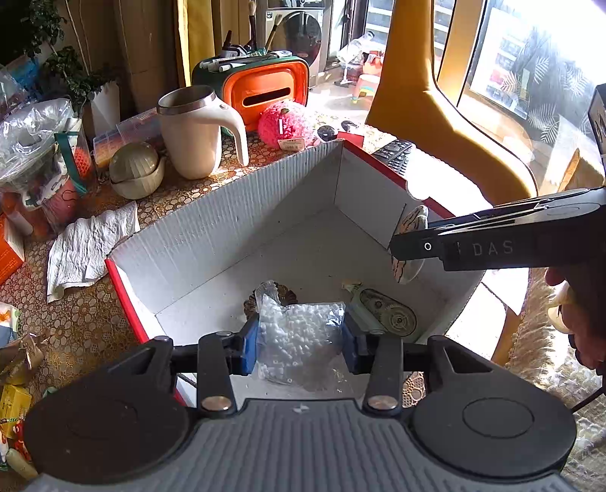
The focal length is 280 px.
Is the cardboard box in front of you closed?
No, it's open.

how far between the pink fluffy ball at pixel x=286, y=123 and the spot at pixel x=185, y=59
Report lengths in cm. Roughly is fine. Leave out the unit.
113

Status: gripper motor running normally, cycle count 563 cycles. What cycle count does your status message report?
My status message reports a count of 563 cycles.

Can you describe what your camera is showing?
A black gripper is holding a clear plastic packet of small white bits over an open white box with red edges, on a cluttered table by a sunny window.

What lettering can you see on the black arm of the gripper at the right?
The black arm has the letters "DAS" on it in a light colour.

